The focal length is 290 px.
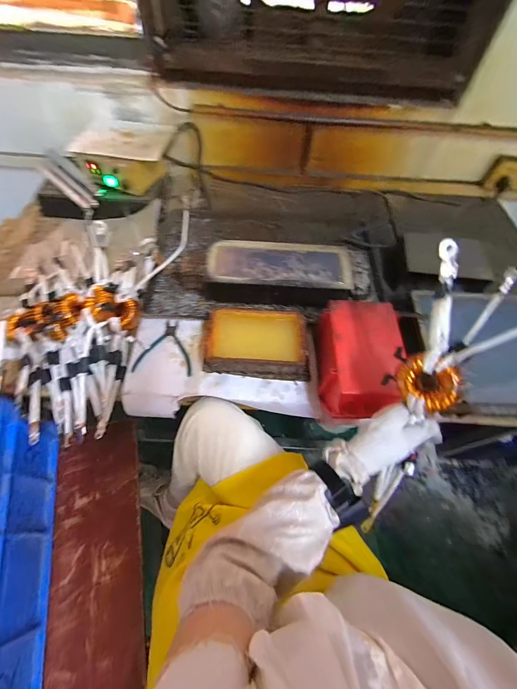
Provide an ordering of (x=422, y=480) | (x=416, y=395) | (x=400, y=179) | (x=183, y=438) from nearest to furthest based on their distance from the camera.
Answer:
(x=416, y=395) < (x=183, y=438) < (x=400, y=179) < (x=422, y=480)

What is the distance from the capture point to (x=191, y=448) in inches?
20.61

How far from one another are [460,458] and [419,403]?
1.357 meters

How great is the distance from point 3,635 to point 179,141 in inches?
47.23

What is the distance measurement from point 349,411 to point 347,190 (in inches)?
33.02

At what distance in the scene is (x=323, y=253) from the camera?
720mm

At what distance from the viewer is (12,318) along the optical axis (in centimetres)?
65.9

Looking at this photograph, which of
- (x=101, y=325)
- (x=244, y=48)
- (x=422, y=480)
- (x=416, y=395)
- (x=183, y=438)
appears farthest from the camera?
(x=422, y=480)

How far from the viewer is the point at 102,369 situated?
23.61 inches

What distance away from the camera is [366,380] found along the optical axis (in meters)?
0.495

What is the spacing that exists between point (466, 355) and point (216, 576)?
1.259ft

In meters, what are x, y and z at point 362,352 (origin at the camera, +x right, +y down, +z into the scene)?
(0.190, 0.014, 0.533)

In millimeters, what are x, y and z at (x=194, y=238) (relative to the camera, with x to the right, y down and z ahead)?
(-191, -317, 867)

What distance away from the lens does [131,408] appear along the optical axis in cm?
59.8

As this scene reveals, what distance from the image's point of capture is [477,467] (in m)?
1.396

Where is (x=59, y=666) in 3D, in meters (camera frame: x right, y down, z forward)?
(-0.327, 0.531, 0.477)

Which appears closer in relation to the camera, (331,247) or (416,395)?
(416,395)

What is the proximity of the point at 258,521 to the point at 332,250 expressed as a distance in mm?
618

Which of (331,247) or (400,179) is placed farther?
(400,179)

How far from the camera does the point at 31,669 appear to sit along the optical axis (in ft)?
1.506

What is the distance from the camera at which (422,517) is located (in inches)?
51.47

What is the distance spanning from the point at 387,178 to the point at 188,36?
0.736 meters
